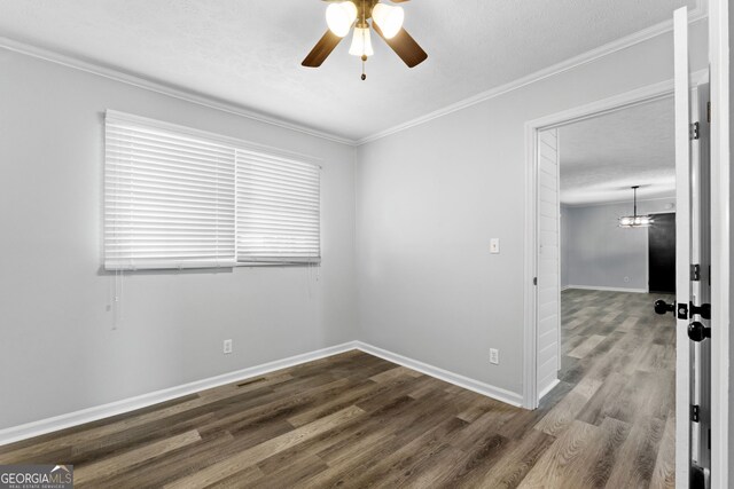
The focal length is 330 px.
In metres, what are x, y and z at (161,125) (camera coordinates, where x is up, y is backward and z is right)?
(0.97, -2.69, -1.67)

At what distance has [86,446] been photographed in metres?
2.09

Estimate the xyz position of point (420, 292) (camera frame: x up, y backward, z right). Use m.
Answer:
(-0.50, -3.41, 0.55)

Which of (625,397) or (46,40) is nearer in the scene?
(46,40)

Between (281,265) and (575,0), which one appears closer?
(575,0)

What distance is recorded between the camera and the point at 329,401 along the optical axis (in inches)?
106

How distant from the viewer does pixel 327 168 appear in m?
3.85

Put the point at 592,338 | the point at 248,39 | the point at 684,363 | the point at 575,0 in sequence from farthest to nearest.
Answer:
the point at 592,338 > the point at 248,39 > the point at 575,0 > the point at 684,363

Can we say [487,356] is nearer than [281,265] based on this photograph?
Yes

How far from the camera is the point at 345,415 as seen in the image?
2484mm

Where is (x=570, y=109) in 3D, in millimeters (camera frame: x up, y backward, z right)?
(964, -2359, 1450)

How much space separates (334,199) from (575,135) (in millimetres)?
2953

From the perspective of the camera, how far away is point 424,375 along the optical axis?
325cm

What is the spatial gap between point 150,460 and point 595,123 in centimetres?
478

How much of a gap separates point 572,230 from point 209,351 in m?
10.7

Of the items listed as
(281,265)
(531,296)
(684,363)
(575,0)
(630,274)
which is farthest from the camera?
(630,274)

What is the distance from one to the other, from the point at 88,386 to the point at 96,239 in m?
1.06

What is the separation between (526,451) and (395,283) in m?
1.95

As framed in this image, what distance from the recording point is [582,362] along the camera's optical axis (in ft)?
11.8

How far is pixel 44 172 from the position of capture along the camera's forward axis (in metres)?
2.25

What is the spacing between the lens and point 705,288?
129 centimetres

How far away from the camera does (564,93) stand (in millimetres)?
2398

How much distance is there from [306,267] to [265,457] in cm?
195
